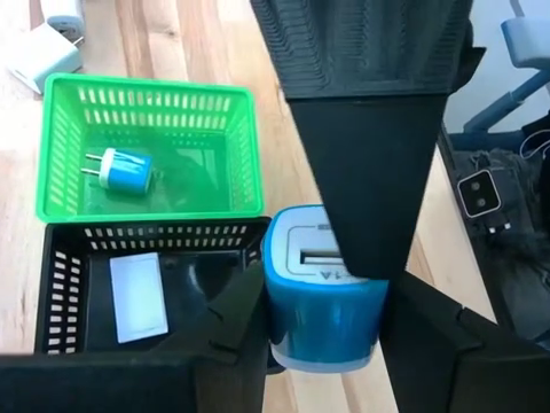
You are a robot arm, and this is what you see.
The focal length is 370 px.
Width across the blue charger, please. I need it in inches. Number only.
1.0
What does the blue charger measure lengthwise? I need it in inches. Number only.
1.6
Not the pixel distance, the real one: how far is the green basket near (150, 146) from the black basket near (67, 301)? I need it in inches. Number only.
5.8
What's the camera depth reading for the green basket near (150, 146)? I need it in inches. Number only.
13.1
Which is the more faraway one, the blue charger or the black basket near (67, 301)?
black basket
